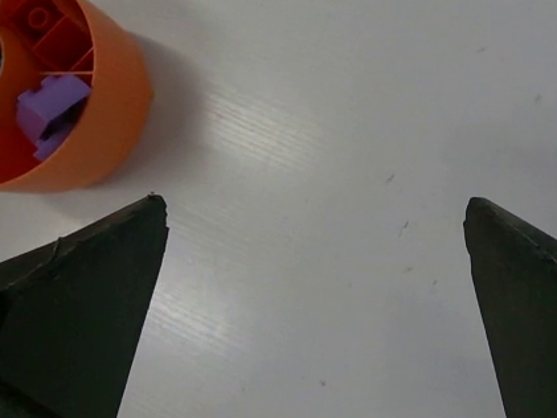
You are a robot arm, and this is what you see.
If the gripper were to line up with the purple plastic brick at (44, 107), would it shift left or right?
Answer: Left.
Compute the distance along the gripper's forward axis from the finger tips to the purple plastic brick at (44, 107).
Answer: 0.123 meters.
